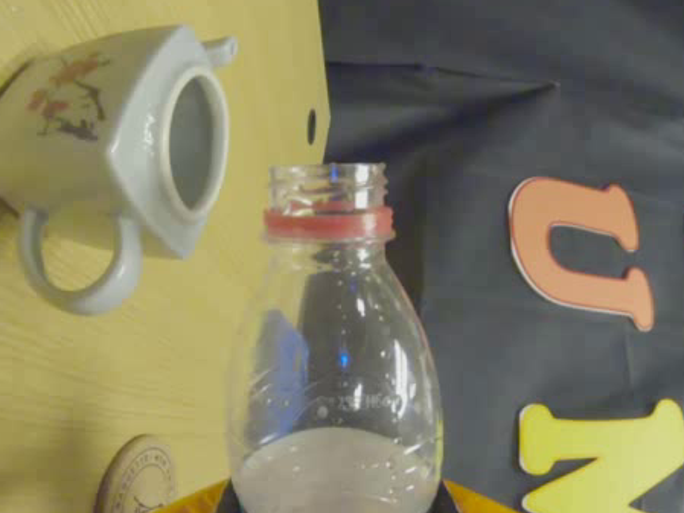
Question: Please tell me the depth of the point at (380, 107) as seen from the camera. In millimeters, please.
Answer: 1141 mm.

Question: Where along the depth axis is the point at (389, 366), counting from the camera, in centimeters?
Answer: 11.0 cm.

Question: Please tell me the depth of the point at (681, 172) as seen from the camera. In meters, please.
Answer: 1.094 m.

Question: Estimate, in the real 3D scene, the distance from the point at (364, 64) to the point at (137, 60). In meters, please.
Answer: 1.211 m.

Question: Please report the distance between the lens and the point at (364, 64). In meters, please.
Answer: 1.214 m.

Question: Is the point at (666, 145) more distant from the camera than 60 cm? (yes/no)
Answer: Yes.

